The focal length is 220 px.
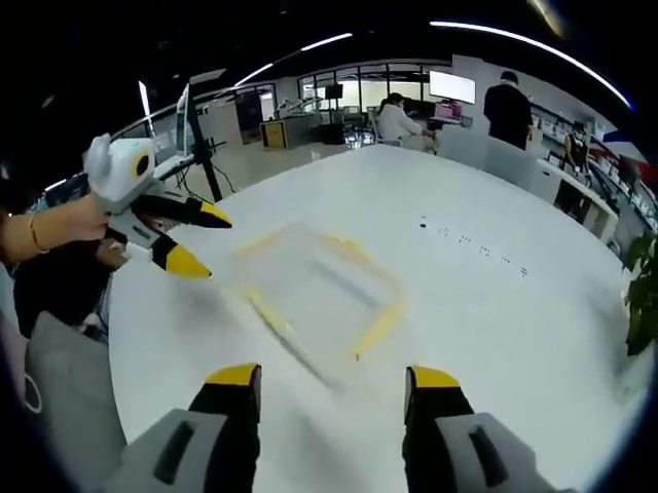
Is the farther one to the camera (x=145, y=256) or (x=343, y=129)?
(x=343, y=129)

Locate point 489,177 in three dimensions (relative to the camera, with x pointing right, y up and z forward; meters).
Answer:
(0.617, 0.331, 0.624)

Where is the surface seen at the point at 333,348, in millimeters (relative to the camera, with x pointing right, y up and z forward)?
(3, -90, 212)

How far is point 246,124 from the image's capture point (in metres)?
4.595

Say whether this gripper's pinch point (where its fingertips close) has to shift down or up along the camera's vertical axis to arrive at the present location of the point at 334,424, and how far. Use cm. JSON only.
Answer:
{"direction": "down", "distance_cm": 8.8}

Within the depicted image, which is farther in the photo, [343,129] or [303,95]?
[303,95]

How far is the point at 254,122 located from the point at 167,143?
2417 millimetres

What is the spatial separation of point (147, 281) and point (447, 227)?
0.590 metres

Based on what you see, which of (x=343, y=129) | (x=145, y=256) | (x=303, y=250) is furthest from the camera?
(x=343, y=129)

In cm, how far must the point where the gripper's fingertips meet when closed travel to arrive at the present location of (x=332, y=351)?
9.0

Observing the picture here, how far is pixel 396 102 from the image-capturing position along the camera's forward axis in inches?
63.80

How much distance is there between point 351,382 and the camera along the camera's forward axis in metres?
0.183

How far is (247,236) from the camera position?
0.383 m

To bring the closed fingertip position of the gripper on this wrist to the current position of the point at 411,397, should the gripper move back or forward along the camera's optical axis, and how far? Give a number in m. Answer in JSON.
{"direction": "back", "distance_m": 0.049}

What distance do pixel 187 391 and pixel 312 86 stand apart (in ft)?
21.185

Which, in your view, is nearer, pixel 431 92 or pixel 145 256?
pixel 145 256

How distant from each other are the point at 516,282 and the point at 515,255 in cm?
8.1

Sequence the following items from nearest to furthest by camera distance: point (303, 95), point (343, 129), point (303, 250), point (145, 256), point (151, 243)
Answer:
1. point (151, 243)
2. point (303, 250)
3. point (145, 256)
4. point (343, 129)
5. point (303, 95)

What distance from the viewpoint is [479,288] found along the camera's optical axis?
0.823 feet

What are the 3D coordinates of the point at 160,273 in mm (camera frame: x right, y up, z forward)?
(-329, -22, 325)

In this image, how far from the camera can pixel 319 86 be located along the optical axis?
171.08 inches

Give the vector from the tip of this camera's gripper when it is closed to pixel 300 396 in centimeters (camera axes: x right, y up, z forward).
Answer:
(-4.0, -7.2, 4.7)

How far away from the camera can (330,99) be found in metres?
3.352

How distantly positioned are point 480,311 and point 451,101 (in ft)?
9.679

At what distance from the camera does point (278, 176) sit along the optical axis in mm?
643

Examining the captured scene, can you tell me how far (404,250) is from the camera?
12.63 inches

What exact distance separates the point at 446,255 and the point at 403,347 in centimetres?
17.7
